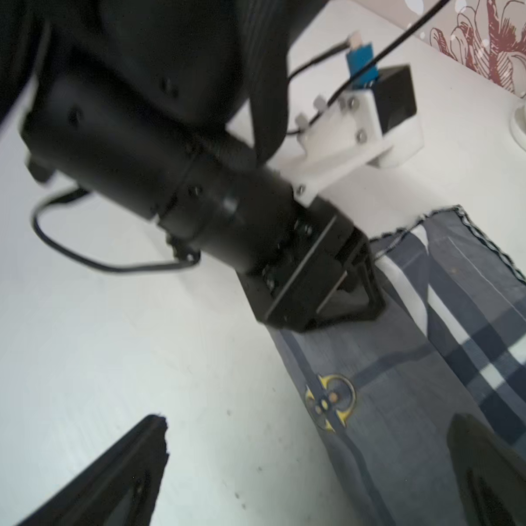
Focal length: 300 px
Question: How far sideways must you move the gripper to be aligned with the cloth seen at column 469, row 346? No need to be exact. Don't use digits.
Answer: right: one hundred thirty-six millimetres

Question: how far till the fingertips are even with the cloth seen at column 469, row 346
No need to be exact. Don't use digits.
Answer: one hundred twenty-six millimetres

